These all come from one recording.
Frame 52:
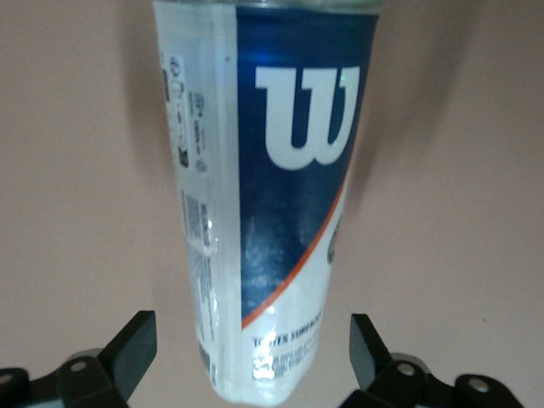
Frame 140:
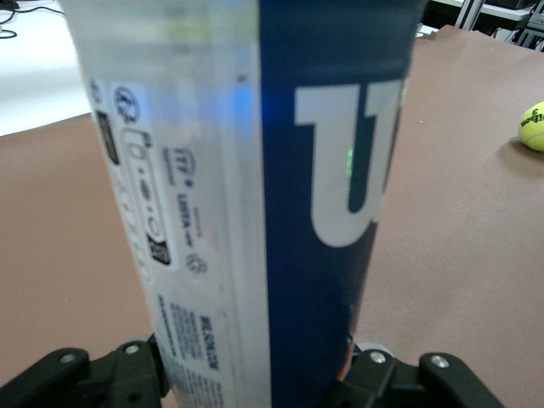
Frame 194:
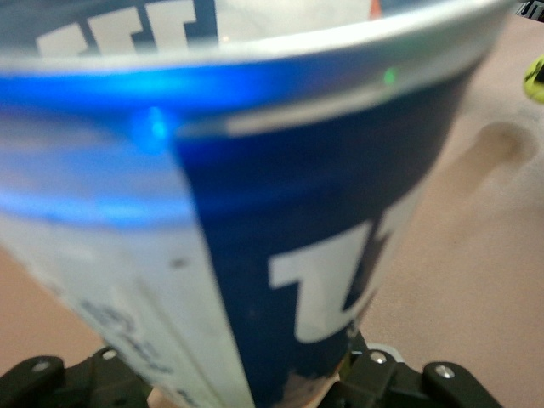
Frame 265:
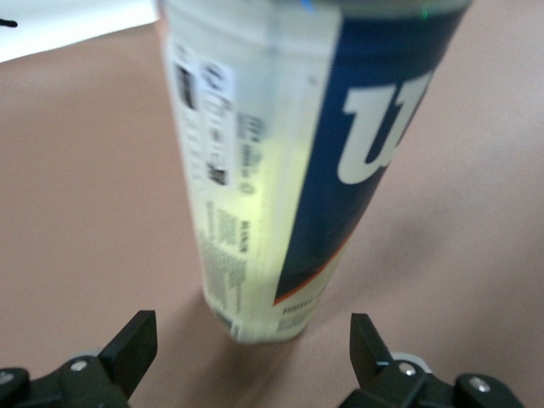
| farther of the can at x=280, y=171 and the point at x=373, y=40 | can at x=280, y=171 |
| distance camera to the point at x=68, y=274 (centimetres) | 23.2 |
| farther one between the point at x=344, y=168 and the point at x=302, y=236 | point at x=302, y=236 |
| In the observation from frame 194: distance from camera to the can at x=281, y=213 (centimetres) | 6.2 |
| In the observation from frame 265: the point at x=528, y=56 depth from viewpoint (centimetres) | 51.6 |
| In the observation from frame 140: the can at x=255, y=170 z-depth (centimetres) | 6.3 |
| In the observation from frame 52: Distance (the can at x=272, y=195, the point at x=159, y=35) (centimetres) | 6.1 |
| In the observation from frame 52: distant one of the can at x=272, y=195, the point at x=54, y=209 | point at x=54, y=209 |
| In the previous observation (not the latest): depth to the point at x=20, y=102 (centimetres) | 6.2 |
